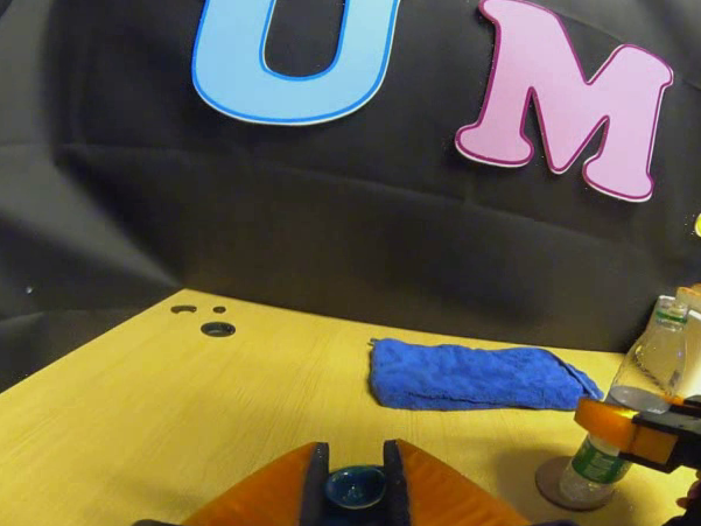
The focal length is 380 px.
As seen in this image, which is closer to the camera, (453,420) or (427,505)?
(427,505)

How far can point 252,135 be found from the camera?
1.653ft

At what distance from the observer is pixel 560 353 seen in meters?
0.580

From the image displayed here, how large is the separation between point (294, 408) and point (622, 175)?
604 millimetres

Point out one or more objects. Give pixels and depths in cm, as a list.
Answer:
- coaster [551, 482]: 26.5 cm
- teacup lid [353, 488]: 11.0 cm
- bench [184, 408]: 34.5 cm

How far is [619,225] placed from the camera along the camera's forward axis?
0.491 metres

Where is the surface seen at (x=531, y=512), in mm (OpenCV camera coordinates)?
(163, 251, 229)

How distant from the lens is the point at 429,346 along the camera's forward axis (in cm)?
52.8

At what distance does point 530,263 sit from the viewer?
54.2 cm

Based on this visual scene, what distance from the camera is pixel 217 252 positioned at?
1.983 feet

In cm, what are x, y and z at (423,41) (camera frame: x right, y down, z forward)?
(10.3, -35.4, 42.6)

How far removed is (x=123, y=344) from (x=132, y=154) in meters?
0.353

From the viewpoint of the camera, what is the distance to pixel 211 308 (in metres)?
0.624

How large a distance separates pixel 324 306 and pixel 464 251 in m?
0.256

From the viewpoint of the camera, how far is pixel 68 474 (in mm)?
194

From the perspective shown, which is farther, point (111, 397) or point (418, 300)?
point (418, 300)

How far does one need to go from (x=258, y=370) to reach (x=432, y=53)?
54.7cm

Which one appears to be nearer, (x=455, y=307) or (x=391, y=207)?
(x=391, y=207)
